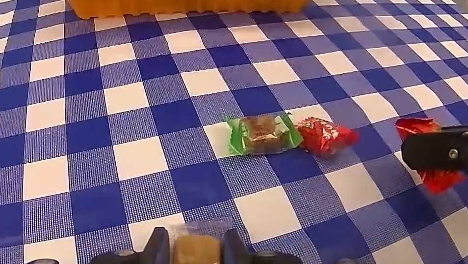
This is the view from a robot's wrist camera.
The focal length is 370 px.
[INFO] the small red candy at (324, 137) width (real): 0.8 inches
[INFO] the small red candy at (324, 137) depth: 7.7 inches
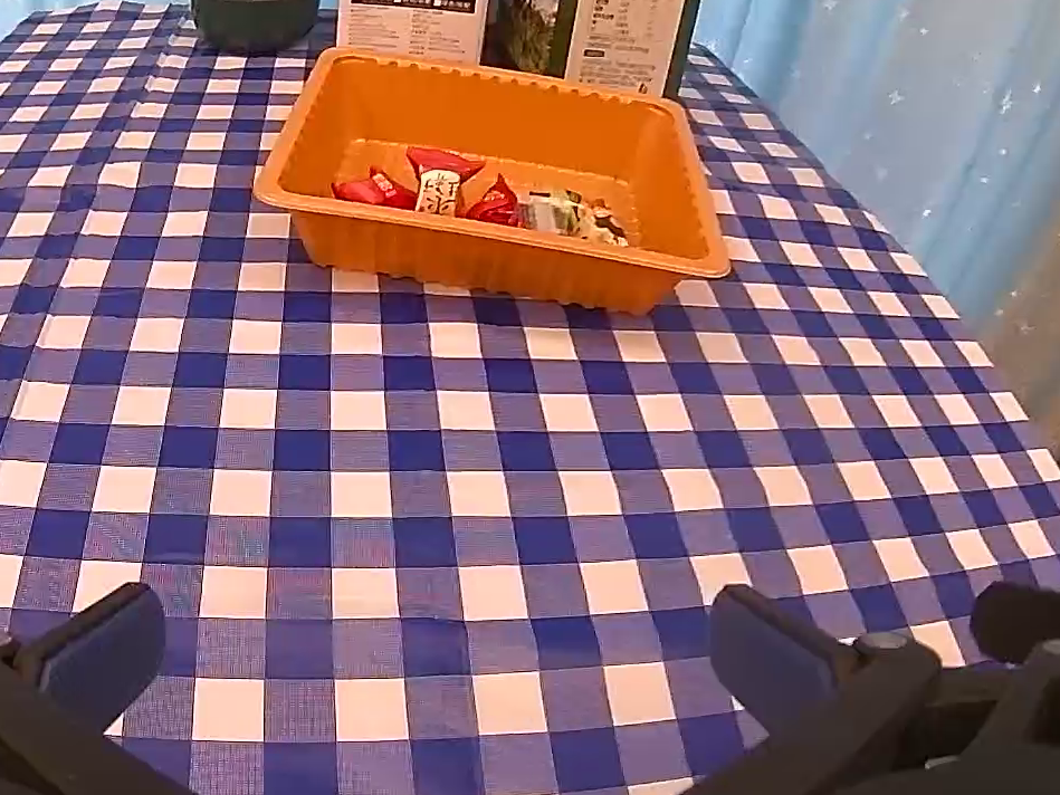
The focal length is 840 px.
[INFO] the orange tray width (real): 10.7 inches
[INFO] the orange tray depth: 23.8 inches
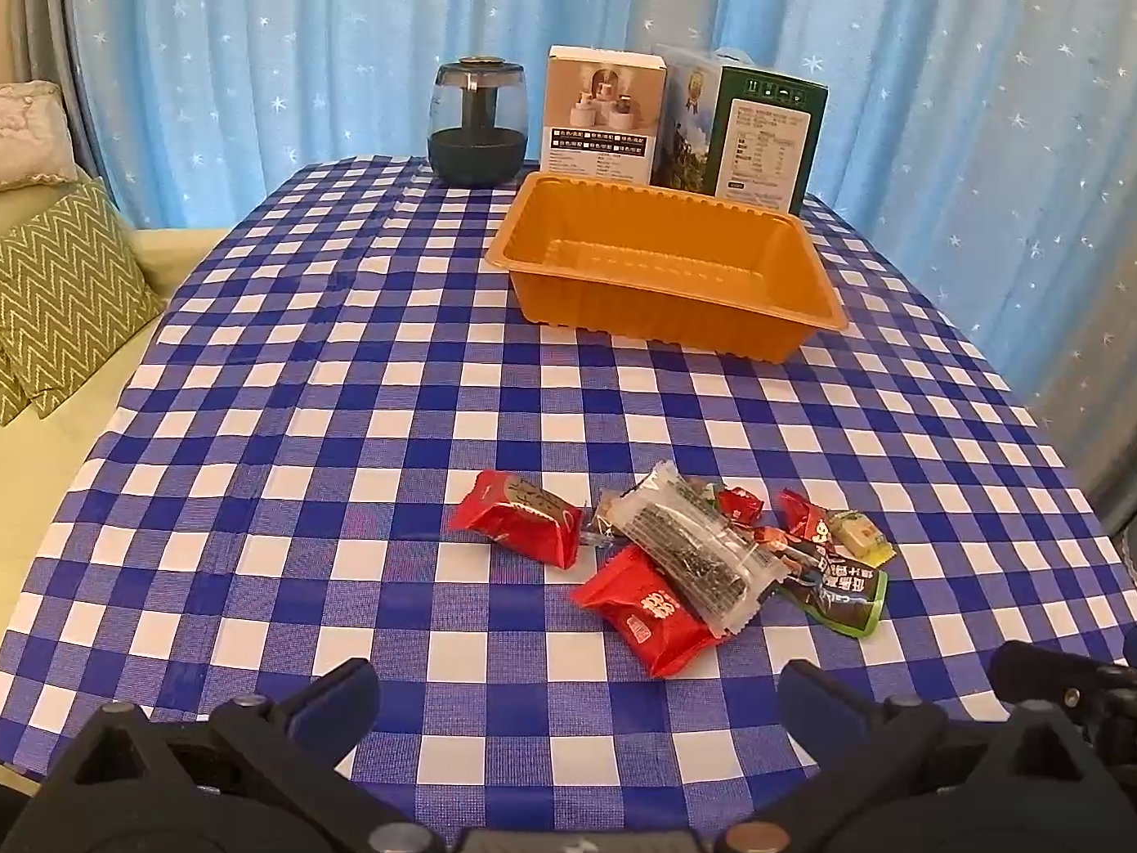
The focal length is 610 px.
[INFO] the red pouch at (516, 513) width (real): 1.4 inches
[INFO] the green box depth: 20.9 inches
